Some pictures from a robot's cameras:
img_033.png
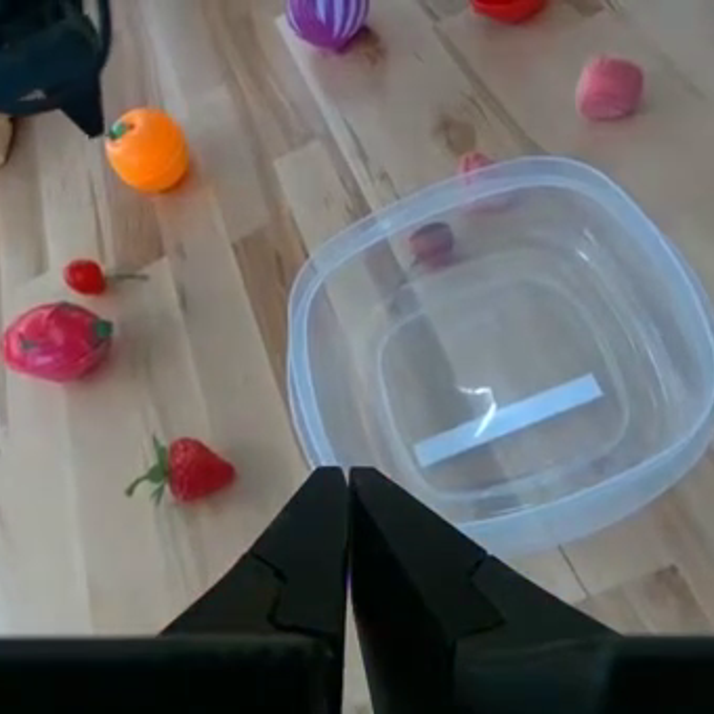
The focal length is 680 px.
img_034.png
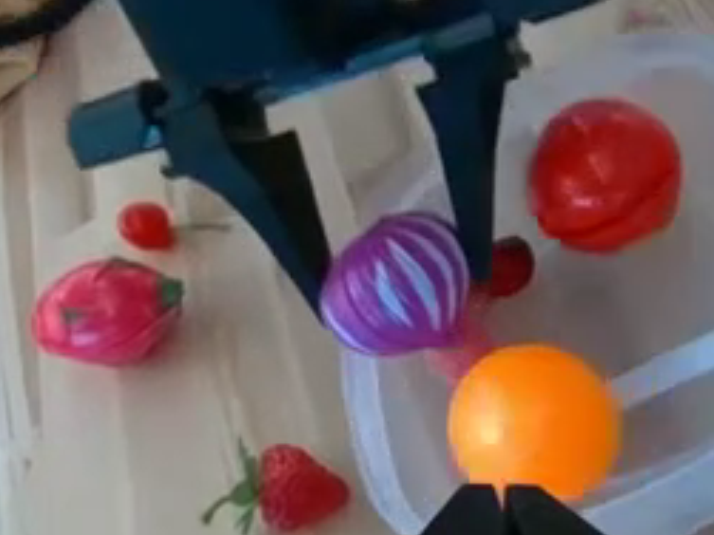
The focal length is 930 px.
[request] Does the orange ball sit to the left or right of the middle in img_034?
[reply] Right
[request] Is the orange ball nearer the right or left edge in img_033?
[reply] Left
